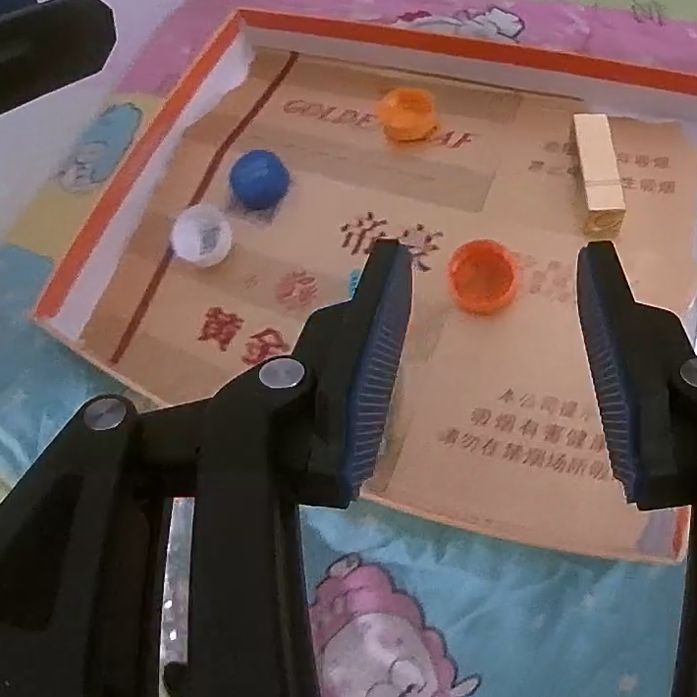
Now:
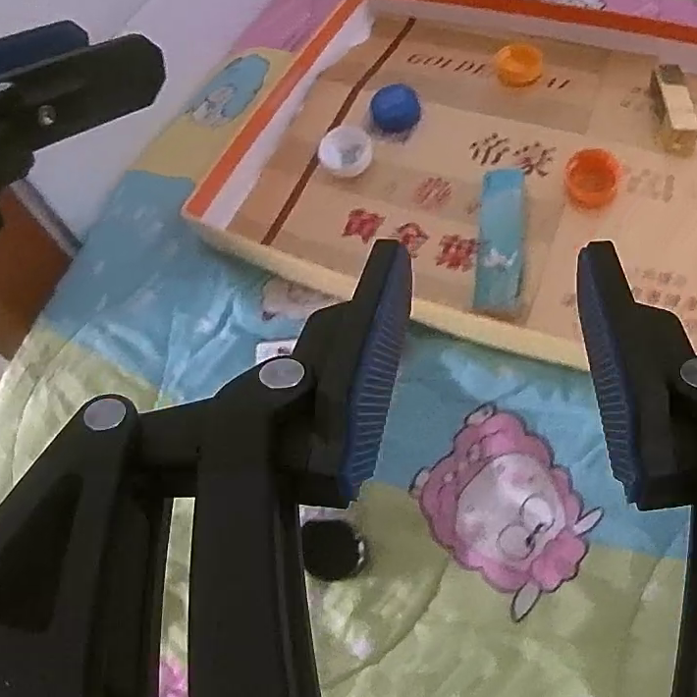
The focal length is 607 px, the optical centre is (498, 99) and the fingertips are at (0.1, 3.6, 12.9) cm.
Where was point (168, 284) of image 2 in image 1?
[36, 383]
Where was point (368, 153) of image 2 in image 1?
[227, 238]
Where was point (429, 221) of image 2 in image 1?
[291, 327]
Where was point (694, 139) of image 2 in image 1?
[618, 218]
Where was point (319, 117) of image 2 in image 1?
[181, 187]
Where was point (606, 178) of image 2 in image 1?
[501, 275]
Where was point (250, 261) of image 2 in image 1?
[104, 370]
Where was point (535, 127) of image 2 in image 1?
[419, 204]
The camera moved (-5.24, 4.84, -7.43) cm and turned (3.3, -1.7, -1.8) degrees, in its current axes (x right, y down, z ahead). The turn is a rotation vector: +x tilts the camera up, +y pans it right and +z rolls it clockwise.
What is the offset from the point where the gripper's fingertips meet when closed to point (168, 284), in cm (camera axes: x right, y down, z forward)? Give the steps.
Match in image 1: (36, 383)
Lens distortion: too large to triangulate
Depth by eye ≈ 29.1 cm
Right of the camera ≈ -18.4 cm
Down from the camera ≈ 10.3 cm
Offset = (right, down, depth) − fingertips = (-18.4, 10.3, 29.1) − (0.1, 3.6, 12.9) = (-18.5, 6.7, 16.2) cm
Between the fingers? no
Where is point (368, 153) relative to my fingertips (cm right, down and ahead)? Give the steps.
Match in image 1: (227, 238)
Lens distortion: too large to triangulate
Depth by eye ≈ 34.1 cm
Right of the camera = (x − centre x) × depth ÷ focal length = (368 − 498) × 34.1 ÷ 607 = -7.3 cm
Down from the camera = (y − centre y) × depth ÷ focal length = (153 − 99) × 34.1 ÷ 607 = 3.0 cm
Offset = (right, down, depth) − fingertips = (-7.3, 3.0, 34.1) − (0.1, 3.6, 12.9) = (-7.4, -0.6, 21.2) cm
Between the fingers? no
